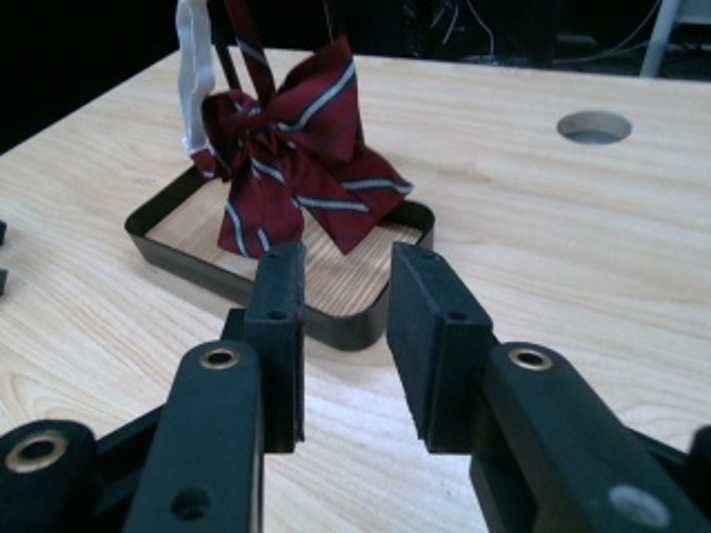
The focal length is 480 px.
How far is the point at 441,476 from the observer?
0.210 metres

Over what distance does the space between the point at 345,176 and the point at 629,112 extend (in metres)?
0.255

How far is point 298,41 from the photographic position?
4.847ft

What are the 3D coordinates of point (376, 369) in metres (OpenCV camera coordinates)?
(0.010, 0.053, 0.251)

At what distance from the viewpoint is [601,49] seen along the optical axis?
1805mm

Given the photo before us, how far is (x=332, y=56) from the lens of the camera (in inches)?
9.09

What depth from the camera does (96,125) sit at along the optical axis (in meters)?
0.521

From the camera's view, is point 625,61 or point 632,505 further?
point 625,61

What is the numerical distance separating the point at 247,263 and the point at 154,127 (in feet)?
0.910

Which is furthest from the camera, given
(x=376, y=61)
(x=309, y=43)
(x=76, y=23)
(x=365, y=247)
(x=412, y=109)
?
(x=309, y=43)

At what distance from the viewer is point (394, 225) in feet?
1.032

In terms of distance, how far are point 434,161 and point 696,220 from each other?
167mm

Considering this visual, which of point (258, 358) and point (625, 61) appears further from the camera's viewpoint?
point (625, 61)

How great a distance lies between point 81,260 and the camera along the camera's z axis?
35.1 centimetres

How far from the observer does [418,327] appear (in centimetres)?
8.5

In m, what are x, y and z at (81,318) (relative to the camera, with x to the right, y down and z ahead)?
(-0.183, 0.035, 0.306)

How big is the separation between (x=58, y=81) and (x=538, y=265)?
1.038 m
